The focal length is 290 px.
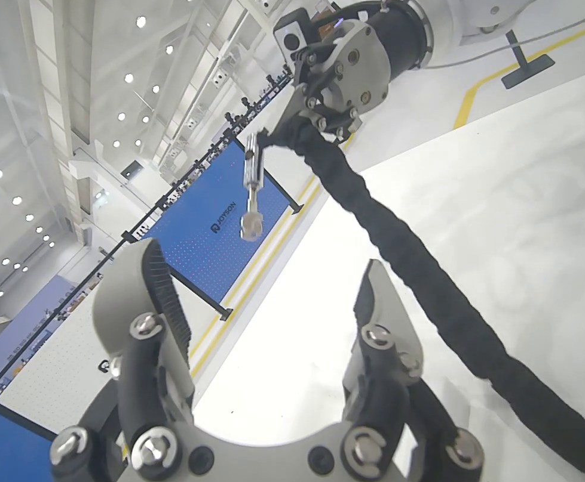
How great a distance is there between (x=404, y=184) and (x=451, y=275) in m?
0.260

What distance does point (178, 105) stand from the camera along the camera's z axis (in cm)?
603.5

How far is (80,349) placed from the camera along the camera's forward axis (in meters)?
1.807

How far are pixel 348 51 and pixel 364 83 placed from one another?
1.18 inches

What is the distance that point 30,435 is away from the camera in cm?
152.2

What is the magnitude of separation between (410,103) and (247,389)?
11.079ft

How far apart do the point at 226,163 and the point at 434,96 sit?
2.042 m

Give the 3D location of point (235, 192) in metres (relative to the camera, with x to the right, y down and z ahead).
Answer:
(-0.584, -0.496, 2.905)

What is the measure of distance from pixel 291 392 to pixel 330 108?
338mm

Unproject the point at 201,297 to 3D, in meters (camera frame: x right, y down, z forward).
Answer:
(-0.844, 0.533, 2.571)

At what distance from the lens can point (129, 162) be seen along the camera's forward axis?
578.4 centimetres

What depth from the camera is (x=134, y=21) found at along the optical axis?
402.4 cm

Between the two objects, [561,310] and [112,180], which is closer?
[561,310]

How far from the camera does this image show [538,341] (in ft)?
0.780

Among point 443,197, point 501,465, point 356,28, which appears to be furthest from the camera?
point 443,197

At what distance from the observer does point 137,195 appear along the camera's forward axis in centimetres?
573.9

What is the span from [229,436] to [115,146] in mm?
6730

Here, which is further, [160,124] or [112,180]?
[160,124]

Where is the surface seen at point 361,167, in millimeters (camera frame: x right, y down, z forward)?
(641, -691, 2804)

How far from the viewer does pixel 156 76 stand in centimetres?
552.7

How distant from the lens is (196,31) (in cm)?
534.8

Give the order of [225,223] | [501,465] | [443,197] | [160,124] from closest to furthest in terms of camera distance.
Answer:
[501,465]
[443,197]
[225,223]
[160,124]

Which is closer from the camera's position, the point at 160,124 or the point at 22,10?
the point at 22,10
